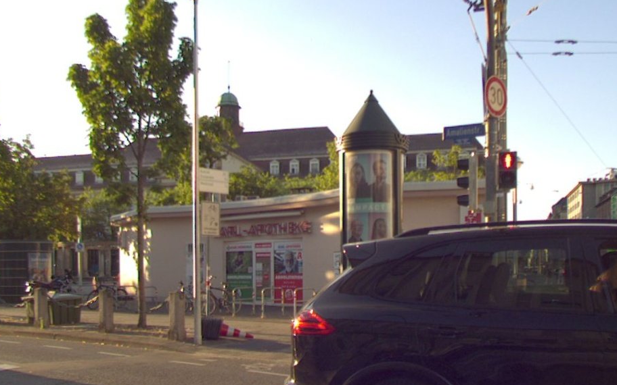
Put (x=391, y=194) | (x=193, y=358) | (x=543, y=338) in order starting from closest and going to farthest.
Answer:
(x=543, y=338) → (x=193, y=358) → (x=391, y=194)

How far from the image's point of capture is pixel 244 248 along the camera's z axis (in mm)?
26822

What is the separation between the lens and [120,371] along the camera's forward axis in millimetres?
9794

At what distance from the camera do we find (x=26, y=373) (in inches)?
374

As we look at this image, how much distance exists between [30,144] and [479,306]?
33.8m

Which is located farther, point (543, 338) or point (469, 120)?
point (469, 120)

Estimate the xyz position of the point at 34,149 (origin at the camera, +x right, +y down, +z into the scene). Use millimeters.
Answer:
(-13773, -2056, 34265)

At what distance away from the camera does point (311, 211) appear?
2445 centimetres

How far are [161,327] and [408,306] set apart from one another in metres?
13.5

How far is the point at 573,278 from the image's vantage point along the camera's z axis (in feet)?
13.7

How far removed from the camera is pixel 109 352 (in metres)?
12.7

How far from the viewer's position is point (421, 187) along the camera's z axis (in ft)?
69.2

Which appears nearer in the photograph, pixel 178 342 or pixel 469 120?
pixel 469 120

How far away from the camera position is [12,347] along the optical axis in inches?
532

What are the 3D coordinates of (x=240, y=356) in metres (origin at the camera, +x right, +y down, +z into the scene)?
(-1.24, 2.93, 12.10)

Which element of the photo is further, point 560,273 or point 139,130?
point 139,130

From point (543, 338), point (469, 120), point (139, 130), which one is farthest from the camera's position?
point (139, 130)

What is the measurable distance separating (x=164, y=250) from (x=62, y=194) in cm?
939

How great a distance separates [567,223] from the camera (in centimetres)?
410

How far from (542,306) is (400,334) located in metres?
0.85

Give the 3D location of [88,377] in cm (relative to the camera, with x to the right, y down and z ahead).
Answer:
(-310, 254, 929)

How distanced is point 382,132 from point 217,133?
2247 centimetres

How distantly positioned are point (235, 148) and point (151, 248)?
1264 cm
